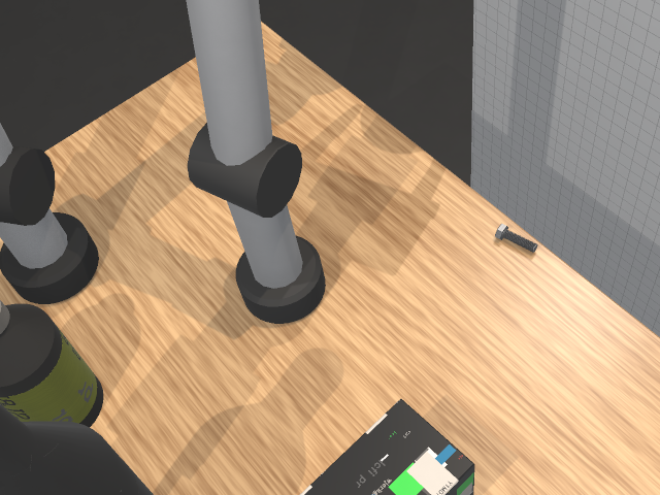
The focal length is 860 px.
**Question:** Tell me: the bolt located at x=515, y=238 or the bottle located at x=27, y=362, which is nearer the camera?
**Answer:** bottle

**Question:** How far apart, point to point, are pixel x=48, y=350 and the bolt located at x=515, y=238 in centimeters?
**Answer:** 37.2

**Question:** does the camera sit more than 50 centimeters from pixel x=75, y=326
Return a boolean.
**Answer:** true

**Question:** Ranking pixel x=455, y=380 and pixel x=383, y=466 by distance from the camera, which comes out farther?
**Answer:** pixel x=455, y=380

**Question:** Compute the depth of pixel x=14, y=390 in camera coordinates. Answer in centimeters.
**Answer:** 58.9

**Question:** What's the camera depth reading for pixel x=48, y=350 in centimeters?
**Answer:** 59.3

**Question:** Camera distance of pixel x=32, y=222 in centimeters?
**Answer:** 65.9

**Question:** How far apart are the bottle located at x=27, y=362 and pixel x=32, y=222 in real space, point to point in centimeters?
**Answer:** 12.6

